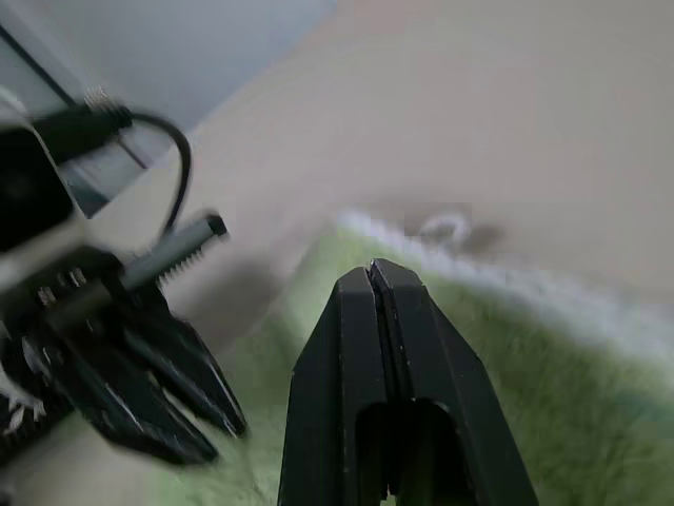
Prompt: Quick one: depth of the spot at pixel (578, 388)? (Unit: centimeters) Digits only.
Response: 9.2

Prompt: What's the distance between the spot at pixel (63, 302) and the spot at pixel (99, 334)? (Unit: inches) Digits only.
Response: 0.6

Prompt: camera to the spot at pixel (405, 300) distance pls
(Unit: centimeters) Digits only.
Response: 7.3

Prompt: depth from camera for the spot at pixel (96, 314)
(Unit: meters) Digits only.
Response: 0.140

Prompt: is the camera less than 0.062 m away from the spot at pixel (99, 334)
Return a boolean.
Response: false

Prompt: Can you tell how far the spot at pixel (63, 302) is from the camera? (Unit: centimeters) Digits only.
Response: 13.7

